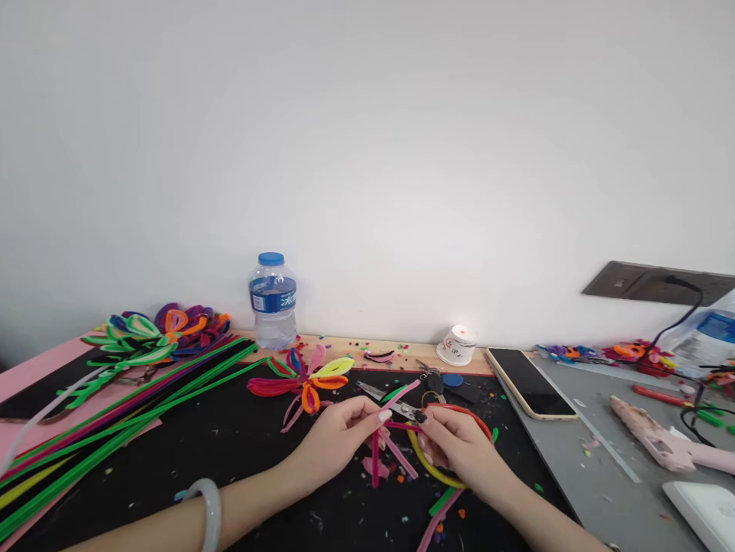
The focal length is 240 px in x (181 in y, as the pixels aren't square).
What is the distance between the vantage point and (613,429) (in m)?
0.313

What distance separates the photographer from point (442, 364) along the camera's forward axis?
0.429 metres

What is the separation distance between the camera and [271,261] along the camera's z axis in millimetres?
346

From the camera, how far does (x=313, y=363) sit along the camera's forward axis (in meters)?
0.402

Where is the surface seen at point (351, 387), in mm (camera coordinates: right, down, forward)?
(-23, 226, 372)

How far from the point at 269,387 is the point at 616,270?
58.0 cm

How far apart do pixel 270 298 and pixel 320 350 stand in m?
0.140

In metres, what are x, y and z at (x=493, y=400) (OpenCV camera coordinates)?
(0.201, 0.265, 0.364)

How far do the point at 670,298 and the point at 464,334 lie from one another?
38.6 cm

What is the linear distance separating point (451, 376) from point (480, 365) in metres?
0.089

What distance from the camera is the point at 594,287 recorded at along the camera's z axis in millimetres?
375

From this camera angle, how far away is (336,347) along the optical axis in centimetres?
46.3

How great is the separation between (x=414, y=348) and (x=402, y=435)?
0.186m

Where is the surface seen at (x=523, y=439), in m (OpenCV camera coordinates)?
(0.217, 0.302, 0.311)

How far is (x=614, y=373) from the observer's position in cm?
41.3

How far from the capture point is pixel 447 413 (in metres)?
0.270

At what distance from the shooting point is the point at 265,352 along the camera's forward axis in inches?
17.23

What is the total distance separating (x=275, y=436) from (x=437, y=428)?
0.657 ft
